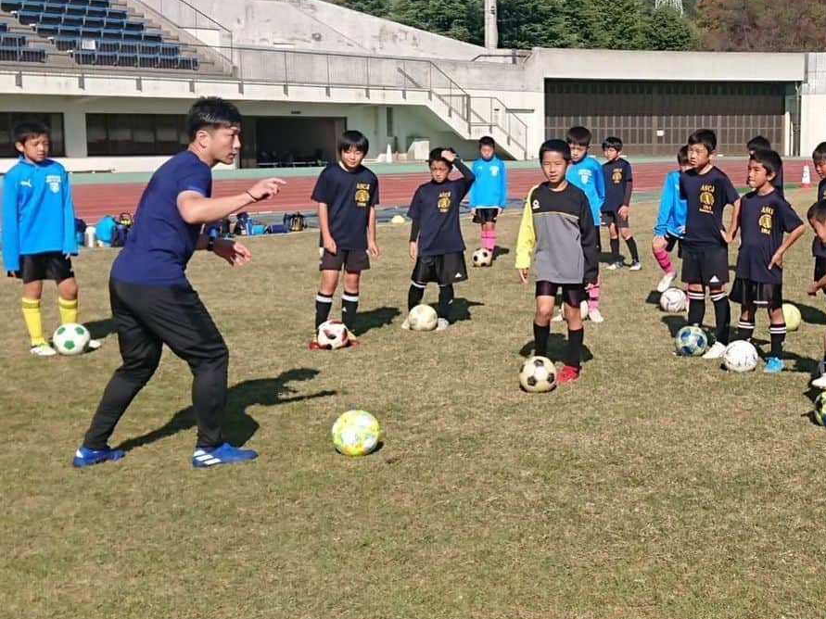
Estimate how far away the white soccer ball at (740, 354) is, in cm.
789.1
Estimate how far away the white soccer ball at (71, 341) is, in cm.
879.7
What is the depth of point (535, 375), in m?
7.33
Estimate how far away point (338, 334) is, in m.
8.91
